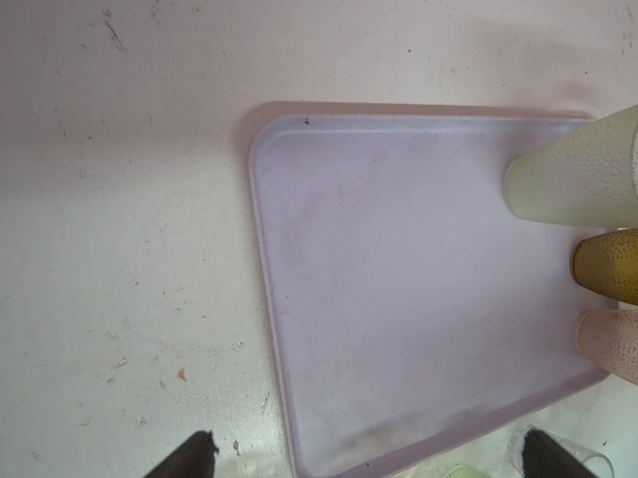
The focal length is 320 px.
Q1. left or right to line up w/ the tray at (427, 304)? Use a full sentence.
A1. Aligning the TCP with the tray at (427, 304) requires a shift to the right.

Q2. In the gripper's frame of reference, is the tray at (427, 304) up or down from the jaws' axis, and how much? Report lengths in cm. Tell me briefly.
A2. Move the gripper 6 cm down.

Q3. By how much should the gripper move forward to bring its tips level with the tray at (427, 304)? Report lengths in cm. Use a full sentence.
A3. Along where the gripper points, the separation between its tips and the tray at (427, 304) is 18 cm.

